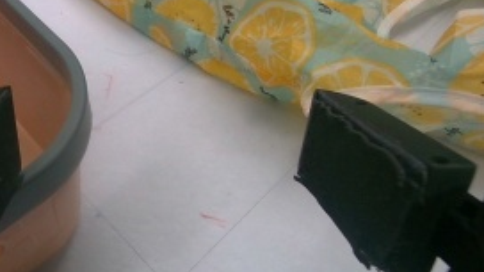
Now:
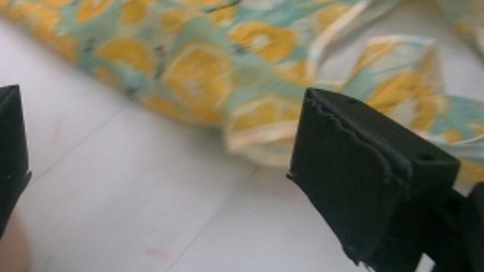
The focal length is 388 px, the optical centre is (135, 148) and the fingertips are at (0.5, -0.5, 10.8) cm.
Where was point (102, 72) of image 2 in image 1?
[158, 31]
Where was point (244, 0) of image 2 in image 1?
out of view
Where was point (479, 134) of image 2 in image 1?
out of view
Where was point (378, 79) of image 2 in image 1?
[476, 49]
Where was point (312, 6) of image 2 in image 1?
out of view
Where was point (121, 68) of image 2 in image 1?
[181, 27]
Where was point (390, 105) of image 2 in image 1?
out of view
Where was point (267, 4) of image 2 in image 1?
out of view
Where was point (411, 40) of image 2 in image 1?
out of view
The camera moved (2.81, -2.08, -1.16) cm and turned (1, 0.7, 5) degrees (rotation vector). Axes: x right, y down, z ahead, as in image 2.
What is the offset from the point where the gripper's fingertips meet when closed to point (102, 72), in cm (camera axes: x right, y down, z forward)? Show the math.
Match in image 1: (158, 31)
Lens distortion: small
Corrected for the turn = (158, 31) rotated by (-1, -0.7, -5) degrees = (143, 37)
Disparity in x = 143 − 102 = 41 px
Pixels from centre = 143 − 135 = 8 px
Depth = (focal length × move right − pixels from centre × move ahead) / disparity = (388 × 2.81 − 8 × (-1.16)) / 41 = (1090.28 − (-9.28)) / 41 = 1099.56 / 41 = 26.8 cm
Right of the camera = (x − centre x) × depth / focal length = (102 − 135) × 26.8 / 388 = -2.3 cm
Down from the camera = (y − centre y) × depth / focal length = (72 − 148) × 26.8 / 388 = -5.2 cm
From the fingertips = (right, down, depth) − fingertips = (-2.3, -5.2, 26.8) − (0.5, -0.5, 10.8) = (-2.8, -4.7, 16.0) cm
Would closing now pinch that exact spot? no
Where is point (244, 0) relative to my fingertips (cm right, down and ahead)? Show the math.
Match in image 1: out of view, so can't triangulate
Estimated depth ≈ 29.2 cm
Right of the camera = (x − centre x) × depth / focal length = (244 − 135) × 29.2 / 388 = 8.2 cm
Down from the camera = (y − centre y) × depth / focal length = (0 − 148) × 29.2 / 388 = -11.1 cm
From the fingertips = (right, down, depth) − fingertips = (8.2, -11.1, 29.2) − (0.5, -0.5, 10.8) = (7.7, -10.6, 18.4) cm
Would closing now pinch that exact spot? no
